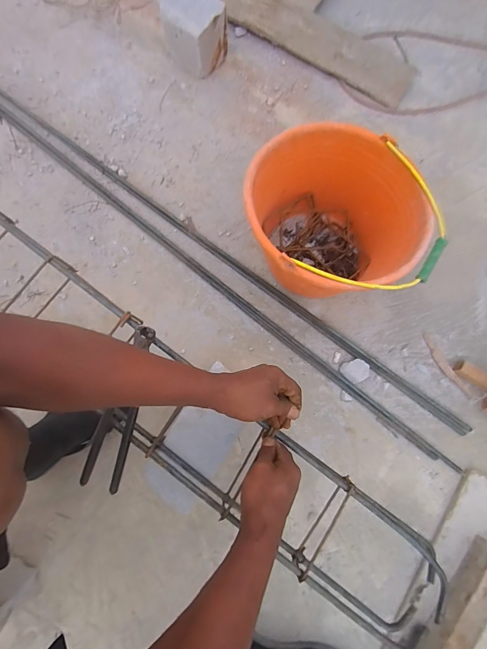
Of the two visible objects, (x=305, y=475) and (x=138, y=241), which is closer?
(x=305, y=475)

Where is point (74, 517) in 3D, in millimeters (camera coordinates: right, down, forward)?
(-332, 379, 633)

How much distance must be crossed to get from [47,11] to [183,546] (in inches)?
56.80

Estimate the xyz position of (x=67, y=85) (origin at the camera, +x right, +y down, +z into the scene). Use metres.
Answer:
(-0.481, -0.655, 0.878)

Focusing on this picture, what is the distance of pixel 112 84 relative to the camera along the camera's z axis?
34.90 inches

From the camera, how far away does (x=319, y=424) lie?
667 millimetres

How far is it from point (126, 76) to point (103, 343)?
3.054 feet

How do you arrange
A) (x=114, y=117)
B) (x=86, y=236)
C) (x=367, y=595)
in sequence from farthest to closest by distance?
(x=114, y=117) → (x=86, y=236) → (x=367, y=595)

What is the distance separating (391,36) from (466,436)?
1014mm

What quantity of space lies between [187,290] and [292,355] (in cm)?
27.9

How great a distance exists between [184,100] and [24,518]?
1.011 meters

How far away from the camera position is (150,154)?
2.661ft

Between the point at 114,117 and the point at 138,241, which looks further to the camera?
the point at 114,117

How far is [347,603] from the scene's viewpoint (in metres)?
0.454

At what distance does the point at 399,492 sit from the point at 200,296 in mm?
582

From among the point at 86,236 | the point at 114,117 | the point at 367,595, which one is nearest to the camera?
the point at 367,595

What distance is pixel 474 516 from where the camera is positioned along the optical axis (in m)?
0.624

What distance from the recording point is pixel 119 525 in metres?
0.639

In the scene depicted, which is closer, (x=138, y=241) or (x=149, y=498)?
(x=149, y=498)

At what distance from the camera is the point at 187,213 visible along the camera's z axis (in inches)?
30.43

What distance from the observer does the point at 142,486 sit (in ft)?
2.132

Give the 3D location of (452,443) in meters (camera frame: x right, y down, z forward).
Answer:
(0.430, 0.245, 0.661)

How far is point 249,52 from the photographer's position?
83.9 centimetres
